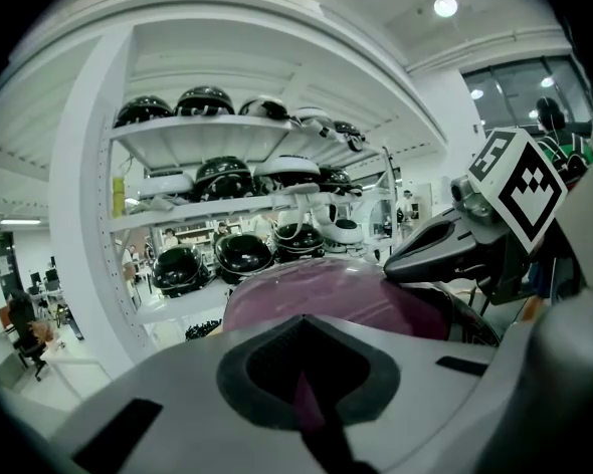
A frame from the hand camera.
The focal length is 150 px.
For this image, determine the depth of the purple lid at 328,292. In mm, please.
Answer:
Somewhere near 151 mm.
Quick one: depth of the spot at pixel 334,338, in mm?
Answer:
Depth: 71 mm.
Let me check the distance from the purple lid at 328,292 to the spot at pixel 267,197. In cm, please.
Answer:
It comes to 63.3 cm.
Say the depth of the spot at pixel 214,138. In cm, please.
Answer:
I'd say 71.9 cm.
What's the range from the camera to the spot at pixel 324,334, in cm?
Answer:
The depth is 7.9 cm.
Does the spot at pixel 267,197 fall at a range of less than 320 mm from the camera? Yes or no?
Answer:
no
